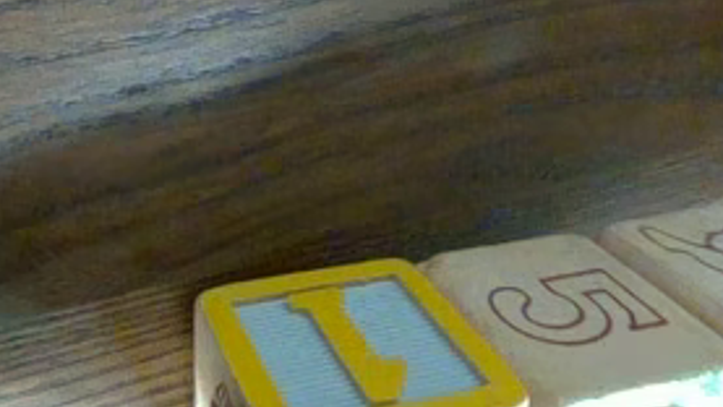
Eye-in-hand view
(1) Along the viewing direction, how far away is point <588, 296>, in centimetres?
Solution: 11.8 cm.
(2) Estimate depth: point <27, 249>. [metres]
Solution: 0.091 m.
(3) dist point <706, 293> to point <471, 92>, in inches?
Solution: 1.6 in.
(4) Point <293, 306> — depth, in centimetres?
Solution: 10.4 cm.
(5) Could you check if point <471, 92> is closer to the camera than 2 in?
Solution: No.
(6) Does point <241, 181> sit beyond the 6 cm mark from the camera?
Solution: Yes.
